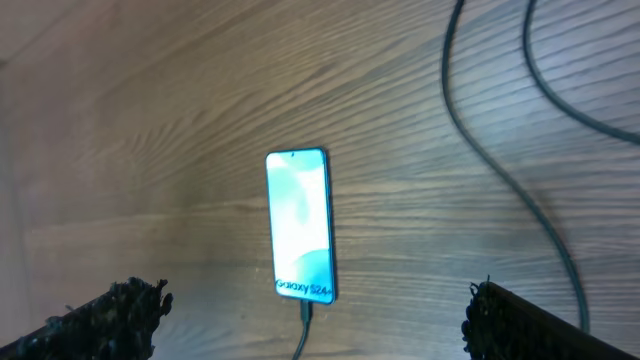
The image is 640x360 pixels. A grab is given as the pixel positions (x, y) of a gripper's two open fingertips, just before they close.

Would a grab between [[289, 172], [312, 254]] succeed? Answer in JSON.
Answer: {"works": false, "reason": "too_narrow"}

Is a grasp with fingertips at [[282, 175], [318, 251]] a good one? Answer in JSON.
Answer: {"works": false, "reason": "too_narrow"}

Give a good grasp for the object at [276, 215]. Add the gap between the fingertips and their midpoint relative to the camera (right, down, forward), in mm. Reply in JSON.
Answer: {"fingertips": [[268, 231], [339, 241]], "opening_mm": 90, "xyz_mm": [-16, 62, 346]}

